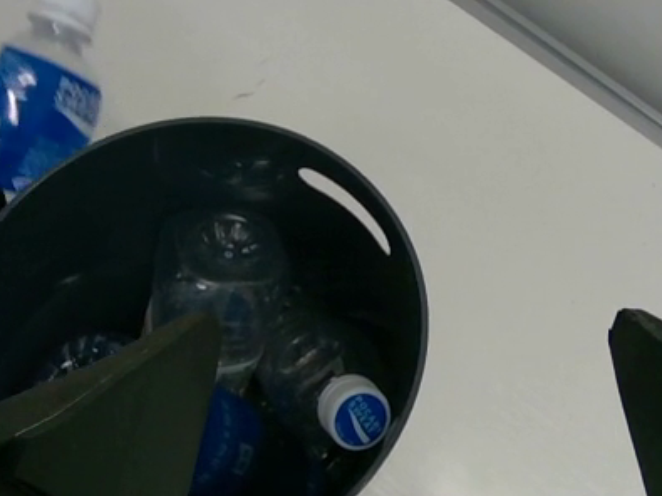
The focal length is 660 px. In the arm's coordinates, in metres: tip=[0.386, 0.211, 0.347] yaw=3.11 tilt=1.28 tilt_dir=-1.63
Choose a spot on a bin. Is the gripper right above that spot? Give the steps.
Bin: at (381, 372)
Spot straight below the gripper: (387, 421)
Offset right in the picture ≈ -0.002 m
Offset up in the picture ≈ 0.028 m
Picture right, in the arm's axes = (cos(yaw), sin(yaw)) = (cos(3.11), sin(3.11)) = (-1.000, 0.032)
Picture up, in the arm's axes = (-sin(yaw), cos(yaw)) = (-0.032, -1.000)
Move = offset right × picture right + offset up × picture up = -0.002 × (-1.000, 0.032) + 0.028 × (-0.032, -1.000) = (0.001, -0.028) m
Target = tip + move = (0.386, 0.211) + (0.001, -0.028) = (0.387, 0.183) m
Length of the move = √(0.001² + (-0.028)²) = 0.028 m
Lined up (within 0.02 m)? 0.028 ≥ 0.02, so no
